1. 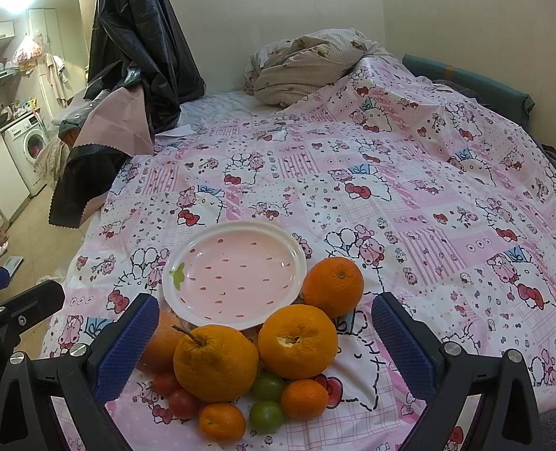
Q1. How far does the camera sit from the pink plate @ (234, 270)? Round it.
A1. ~37 centimeters.

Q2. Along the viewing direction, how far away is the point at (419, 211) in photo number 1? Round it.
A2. ~41 centimeters.

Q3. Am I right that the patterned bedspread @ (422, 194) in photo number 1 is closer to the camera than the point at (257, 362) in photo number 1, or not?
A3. No.

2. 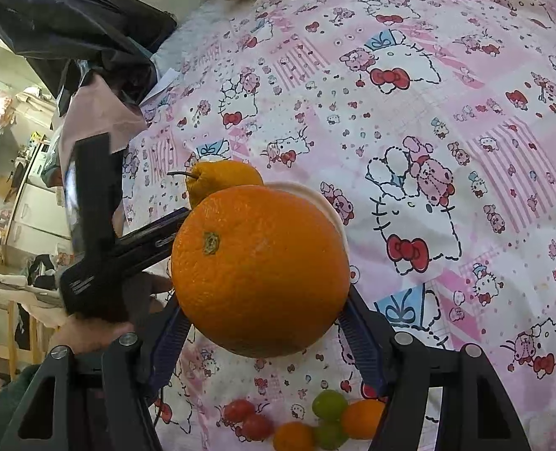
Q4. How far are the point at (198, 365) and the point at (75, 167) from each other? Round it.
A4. ~29 centimeters.

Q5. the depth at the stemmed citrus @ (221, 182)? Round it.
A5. ~24 centimeters.

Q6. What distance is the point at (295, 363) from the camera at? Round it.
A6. ~24 centimeters.

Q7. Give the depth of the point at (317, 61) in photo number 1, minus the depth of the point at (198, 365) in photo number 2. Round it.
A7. 48 centimeters.

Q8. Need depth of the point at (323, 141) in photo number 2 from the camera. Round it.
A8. ~31 centimeters.

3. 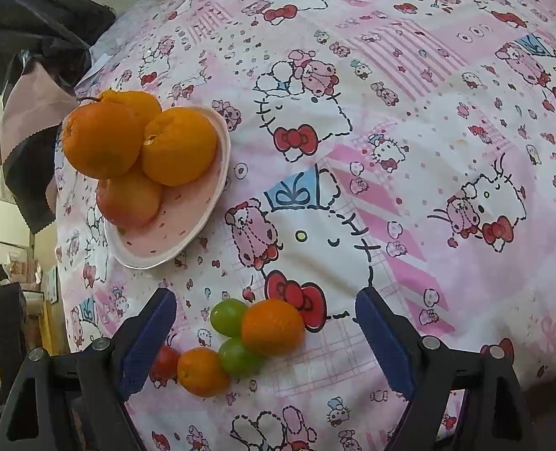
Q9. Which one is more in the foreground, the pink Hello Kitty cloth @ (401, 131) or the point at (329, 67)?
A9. The pink Hello Kitty cloth @ (401, 131).

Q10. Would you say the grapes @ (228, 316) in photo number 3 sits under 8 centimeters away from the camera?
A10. No.

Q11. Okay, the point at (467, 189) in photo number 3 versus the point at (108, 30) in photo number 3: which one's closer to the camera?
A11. The point at (467, 189) in photo number 3.

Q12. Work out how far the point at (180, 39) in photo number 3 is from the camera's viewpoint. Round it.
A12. ~37 centimeters.

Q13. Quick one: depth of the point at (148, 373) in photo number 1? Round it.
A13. ~24 centimeters.

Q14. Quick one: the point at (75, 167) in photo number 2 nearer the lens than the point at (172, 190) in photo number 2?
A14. Yes.

